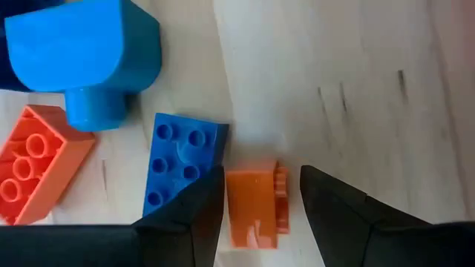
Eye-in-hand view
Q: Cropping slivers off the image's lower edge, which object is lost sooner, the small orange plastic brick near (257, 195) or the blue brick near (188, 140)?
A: The small orange plastic brick
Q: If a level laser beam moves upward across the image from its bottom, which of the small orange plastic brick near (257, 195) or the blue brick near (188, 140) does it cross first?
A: The small orange plastic brick
